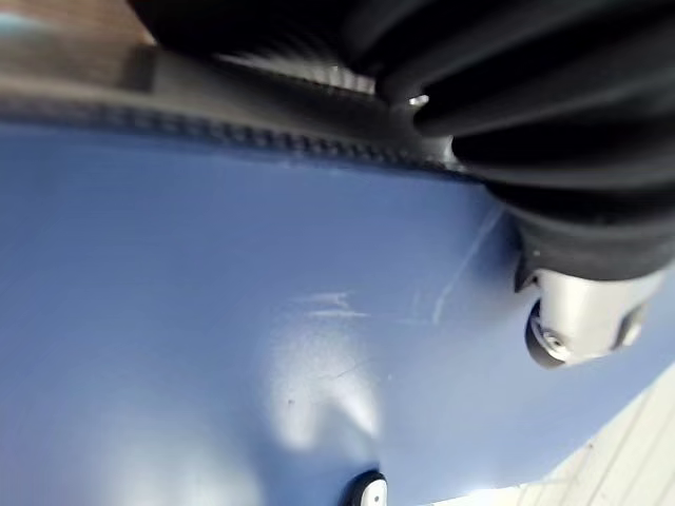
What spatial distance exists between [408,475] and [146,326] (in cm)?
15.6

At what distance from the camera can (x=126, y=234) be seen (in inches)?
2.67

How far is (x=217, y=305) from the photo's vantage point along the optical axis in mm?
83

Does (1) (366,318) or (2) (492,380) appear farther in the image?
(2) (492,380)

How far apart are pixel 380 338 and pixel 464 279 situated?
0.116 feet

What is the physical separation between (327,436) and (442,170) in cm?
11.0

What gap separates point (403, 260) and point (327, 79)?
53 mm

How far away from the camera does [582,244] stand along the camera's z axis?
7.0 cm

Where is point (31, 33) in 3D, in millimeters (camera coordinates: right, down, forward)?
(-69, -50, 69)

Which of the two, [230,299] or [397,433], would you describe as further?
[397,433]

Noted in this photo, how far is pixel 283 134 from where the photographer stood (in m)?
0.075

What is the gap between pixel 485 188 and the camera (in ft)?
0.289

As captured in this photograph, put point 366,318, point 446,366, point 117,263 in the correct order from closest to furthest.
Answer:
point 117,263, point 366,318, point 446,366

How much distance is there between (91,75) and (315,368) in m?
0.095

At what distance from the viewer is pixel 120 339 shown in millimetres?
78

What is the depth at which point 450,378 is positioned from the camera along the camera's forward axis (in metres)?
0.139

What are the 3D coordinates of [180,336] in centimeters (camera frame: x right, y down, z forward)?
(-4.3, 1.9, 8.4)

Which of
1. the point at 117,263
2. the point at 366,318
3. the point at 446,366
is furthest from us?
the point at 446,366

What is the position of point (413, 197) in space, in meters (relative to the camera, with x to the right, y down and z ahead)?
(0.017, -0.016, 0.082)

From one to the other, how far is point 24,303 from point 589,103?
0.113 metres

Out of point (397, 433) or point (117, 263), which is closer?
point (117, 263)

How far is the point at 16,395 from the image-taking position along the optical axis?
0.249ft

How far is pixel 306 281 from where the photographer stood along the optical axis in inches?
3.53
